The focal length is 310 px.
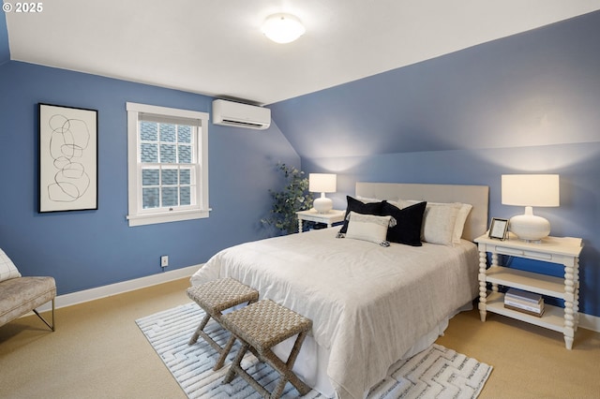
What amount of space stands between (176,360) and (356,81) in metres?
3.08

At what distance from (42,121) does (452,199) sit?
412 cm

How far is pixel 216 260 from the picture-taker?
2750 mm

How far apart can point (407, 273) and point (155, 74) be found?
3012 mm

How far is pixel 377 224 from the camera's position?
3.03 meters

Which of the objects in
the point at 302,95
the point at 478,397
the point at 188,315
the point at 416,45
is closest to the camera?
the point at 478,397

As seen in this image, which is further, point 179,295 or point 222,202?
point 222,202

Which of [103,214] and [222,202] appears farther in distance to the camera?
[222,202]

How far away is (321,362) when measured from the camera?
1878 mm

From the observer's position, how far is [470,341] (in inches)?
96.3

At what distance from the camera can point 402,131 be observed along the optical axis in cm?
363

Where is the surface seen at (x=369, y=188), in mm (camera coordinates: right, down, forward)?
(941, -145, 4164)

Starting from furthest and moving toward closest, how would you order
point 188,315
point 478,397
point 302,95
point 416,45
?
point 302,95, point 188,315, point 416,45, point 478,397

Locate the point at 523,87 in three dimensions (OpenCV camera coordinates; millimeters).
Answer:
(1845, -924, 2549)

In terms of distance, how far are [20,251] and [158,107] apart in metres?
1.94

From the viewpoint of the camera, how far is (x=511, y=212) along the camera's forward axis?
10.0ft

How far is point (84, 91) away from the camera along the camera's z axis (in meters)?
3.06

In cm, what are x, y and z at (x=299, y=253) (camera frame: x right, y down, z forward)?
(0, 45, 259)

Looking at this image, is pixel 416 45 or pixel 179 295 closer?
pixel 416 45

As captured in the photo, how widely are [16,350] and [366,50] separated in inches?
139

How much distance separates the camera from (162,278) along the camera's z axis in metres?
3.71

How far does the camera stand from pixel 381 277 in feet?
6.79

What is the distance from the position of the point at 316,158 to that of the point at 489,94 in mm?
2679
